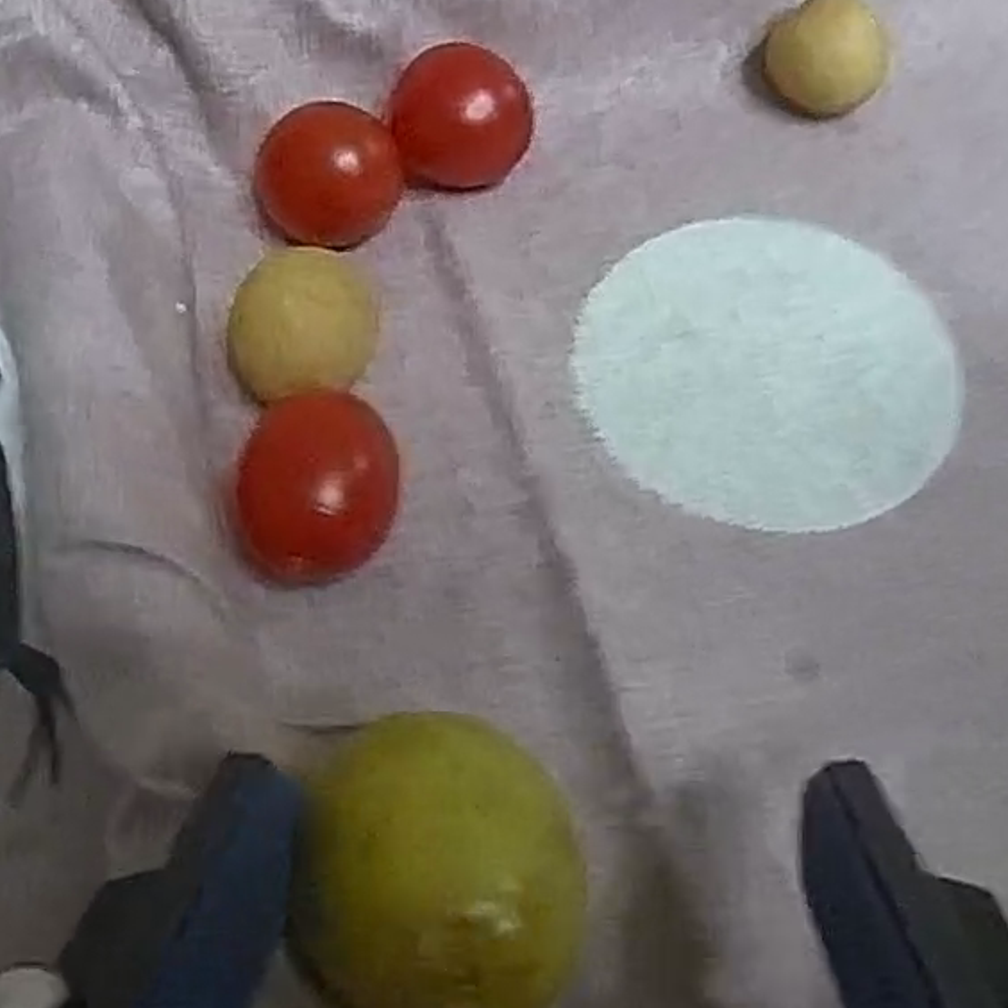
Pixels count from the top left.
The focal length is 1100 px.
estimated 3D distance, the yellow-green fruit near x=436, y=883 to the red tomato near x=456, y=100 = 14.9 centimeters
width across the red tomato near x=456, y=100 = 2.8 centimeters
nearer to lens (the red tomato near x=456, y=100 / the yellow-green fruit near x=436, y=883) = the yellow-green fruit
